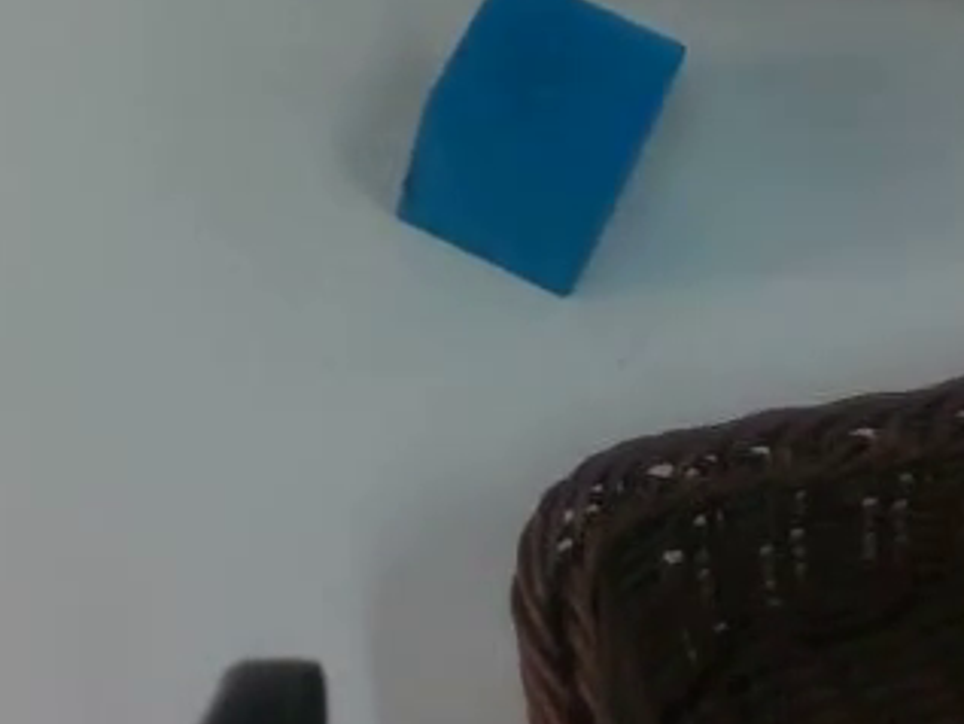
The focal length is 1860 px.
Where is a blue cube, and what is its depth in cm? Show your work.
Location: (539, 129)
Edges: (474, 254), (591, 3)
Apparent span = √((591 − 474)² + (254 − 3)²) = 277 px
True span ≈ 6.7 cm
Depth = focal length × true span ÷ apparent span = 1860 × 6.7 ÷ 277 = 45.0 cm
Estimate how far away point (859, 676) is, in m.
0.410
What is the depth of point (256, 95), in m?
0.479
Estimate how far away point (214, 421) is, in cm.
43.1
